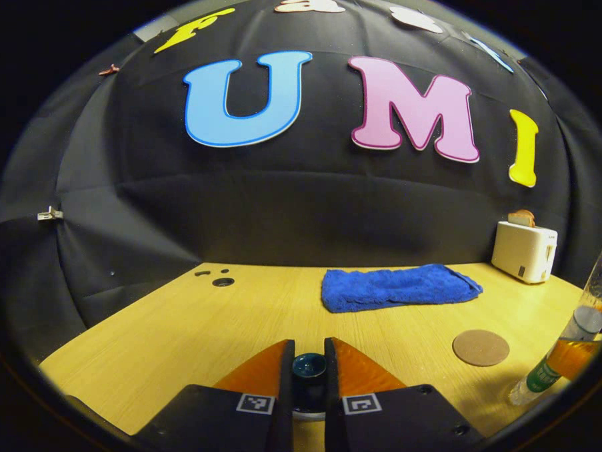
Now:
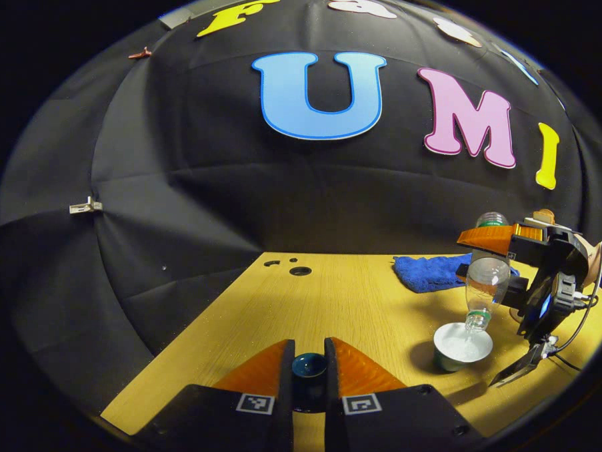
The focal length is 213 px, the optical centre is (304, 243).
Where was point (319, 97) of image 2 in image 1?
[236, 103]
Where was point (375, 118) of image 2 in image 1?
[292, 117]
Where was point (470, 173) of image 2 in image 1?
[417, 171]
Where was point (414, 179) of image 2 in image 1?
[343, 180]
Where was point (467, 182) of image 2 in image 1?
[413, 181]
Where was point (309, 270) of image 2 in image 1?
[231, 282]
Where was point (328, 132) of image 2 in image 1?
[243, 137]
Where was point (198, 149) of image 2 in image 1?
[139, 163]
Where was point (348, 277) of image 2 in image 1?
[265, 290]
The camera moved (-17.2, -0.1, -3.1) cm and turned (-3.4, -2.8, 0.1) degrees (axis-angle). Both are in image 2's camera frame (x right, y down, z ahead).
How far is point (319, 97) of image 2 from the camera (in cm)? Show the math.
Same point in image 1: (236, 103)
Lens distortion: too large to triangulate
Depth by eye ≈ 39.2 cm
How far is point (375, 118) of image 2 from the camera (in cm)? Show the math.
Same point in image 1: (292, 117)
Lens distortion: too large to triangulate
Depth by eye ≈ 40.4 cm
